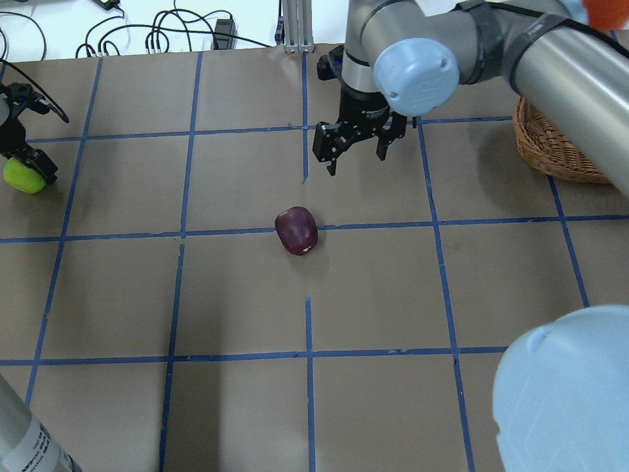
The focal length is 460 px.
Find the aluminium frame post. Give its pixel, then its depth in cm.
(297, 14), 97.5 cm
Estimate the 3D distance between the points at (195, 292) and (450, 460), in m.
0.505
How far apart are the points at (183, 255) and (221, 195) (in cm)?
14.5
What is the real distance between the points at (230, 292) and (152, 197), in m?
0.270
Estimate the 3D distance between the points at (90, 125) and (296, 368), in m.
0.700
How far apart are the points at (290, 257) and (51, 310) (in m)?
0.450
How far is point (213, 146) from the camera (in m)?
0.981
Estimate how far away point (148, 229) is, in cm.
90.3
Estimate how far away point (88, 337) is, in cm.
82.0
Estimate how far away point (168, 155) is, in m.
0.978
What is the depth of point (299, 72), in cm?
104.1
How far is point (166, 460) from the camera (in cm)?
72.8
